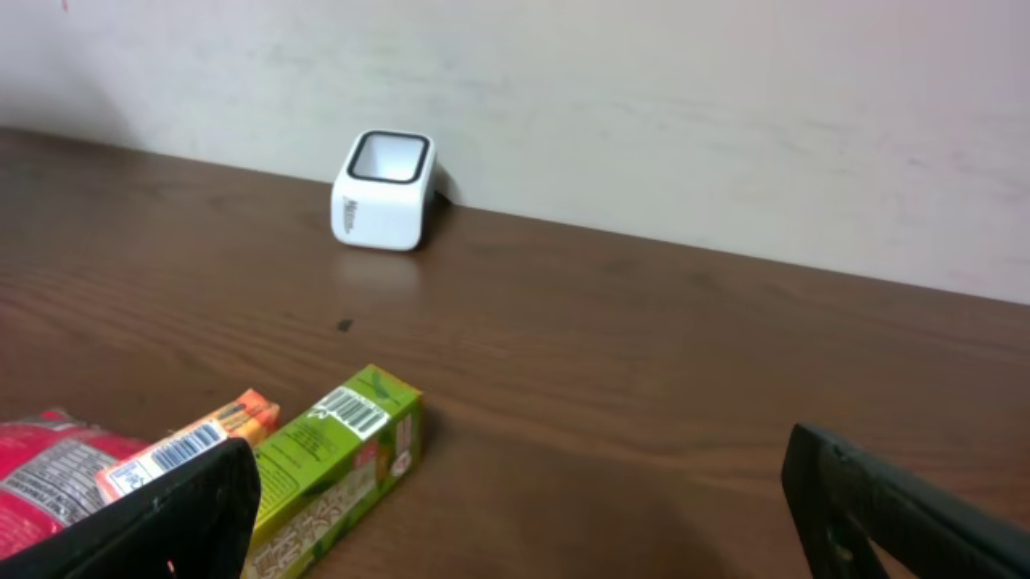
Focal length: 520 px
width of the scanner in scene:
8.9 centimetres.
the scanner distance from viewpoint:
47.5 centimetres.
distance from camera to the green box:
21.7 centimetres.
